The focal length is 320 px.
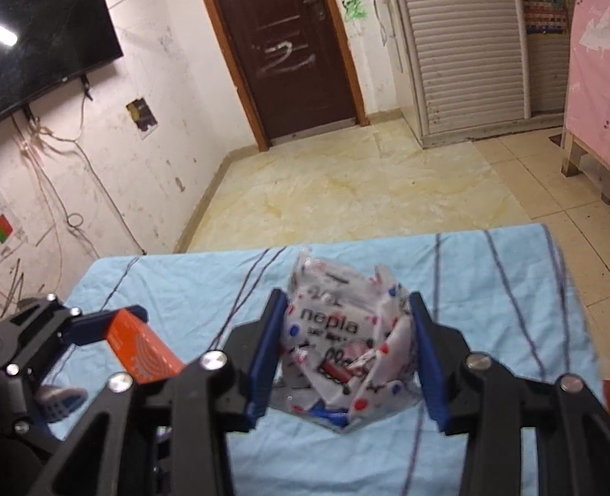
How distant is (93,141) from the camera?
118.5cm

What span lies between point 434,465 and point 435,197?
148.3 centimetres

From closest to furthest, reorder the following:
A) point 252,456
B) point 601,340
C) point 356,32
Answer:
point 252,456 → point 601,340 → point 356,32

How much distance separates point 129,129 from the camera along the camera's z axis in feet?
4.74

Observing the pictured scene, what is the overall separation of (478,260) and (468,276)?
0.059 feet

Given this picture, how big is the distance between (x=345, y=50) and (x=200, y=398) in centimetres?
239.1

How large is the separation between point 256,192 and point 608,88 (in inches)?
79.63

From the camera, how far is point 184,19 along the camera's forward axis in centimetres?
183.8

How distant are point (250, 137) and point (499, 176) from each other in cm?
189.5

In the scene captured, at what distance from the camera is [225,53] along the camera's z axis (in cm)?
202.0

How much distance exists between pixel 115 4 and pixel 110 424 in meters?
2.08

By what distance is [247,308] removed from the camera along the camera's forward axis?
0.27 m

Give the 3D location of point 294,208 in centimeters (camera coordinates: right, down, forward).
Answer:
(-5.8, -21.8, 178.2)

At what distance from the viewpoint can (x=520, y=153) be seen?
1.48 metres

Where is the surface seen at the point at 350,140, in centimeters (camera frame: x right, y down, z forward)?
(31.7, -76.0, 218.9)

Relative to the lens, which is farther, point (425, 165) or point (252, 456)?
point (425, 165)

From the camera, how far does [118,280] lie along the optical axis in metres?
0.37

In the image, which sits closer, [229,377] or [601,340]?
[229,377]

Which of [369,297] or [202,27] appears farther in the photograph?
[202,27]

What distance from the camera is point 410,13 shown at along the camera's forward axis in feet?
4.21

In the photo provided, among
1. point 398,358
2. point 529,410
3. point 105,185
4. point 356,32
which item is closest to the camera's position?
point 529,410

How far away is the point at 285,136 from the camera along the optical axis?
2.51m

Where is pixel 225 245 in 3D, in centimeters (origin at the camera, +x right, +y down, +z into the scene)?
(-43.6, -0.9, 173.6)
